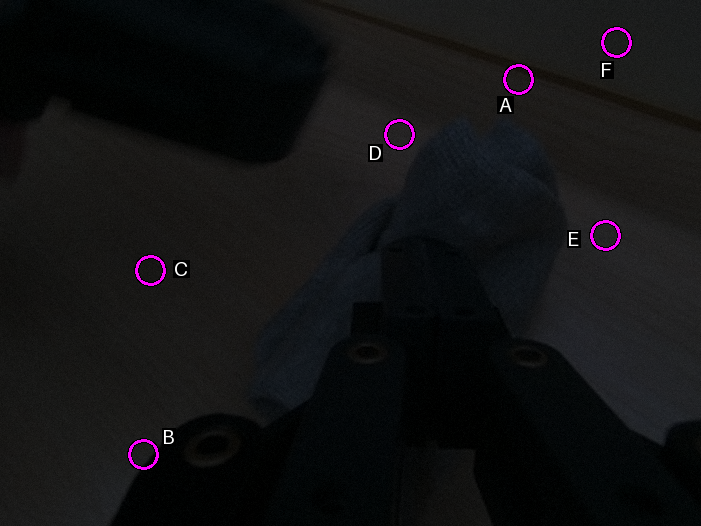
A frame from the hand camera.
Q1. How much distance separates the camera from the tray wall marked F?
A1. 0.143 m, roughly.

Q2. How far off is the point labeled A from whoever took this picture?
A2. Close to 0.176 m.

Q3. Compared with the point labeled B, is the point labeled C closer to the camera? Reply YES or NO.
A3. NO

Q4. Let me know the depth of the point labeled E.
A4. Around 0.133 m.

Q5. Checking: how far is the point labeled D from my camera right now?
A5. Estimated at 0.170 m.

